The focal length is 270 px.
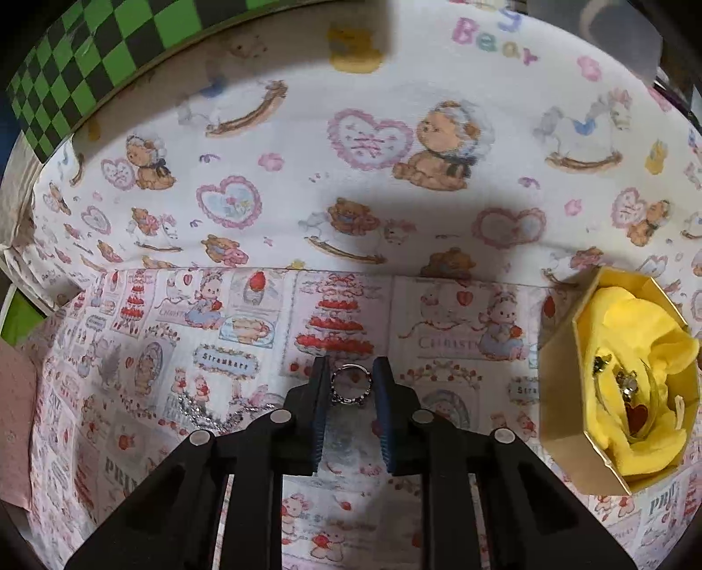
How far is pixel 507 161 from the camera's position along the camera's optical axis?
0.078m

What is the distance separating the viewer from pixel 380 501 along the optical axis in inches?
3.70

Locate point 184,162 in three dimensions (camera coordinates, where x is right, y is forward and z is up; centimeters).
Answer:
(-7.6, 9.4, 6.0)

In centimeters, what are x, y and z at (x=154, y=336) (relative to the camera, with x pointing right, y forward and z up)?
(-13.8, 15.0, -2.9)

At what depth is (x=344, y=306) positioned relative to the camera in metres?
0.142

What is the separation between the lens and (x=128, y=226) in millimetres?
134

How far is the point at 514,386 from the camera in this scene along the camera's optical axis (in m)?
0.115

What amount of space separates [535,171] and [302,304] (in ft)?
0.427

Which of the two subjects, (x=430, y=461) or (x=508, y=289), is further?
(x=508, y=289)

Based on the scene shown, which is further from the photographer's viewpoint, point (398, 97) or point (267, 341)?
point (267, 341)

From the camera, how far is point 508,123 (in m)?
0.066

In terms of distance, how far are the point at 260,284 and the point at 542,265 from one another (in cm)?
16.3

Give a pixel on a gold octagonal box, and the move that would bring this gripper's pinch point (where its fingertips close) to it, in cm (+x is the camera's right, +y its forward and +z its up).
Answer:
(566,395), offset (9.4, -4.5, -0.8)

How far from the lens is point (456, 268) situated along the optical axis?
0.136 meters

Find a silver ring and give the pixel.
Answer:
[350, 387]

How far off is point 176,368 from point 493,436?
16.7 centimetres

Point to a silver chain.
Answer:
[206, 415]

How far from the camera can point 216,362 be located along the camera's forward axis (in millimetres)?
137

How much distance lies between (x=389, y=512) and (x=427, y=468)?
5.7 centimetres

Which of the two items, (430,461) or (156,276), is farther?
(156,276)
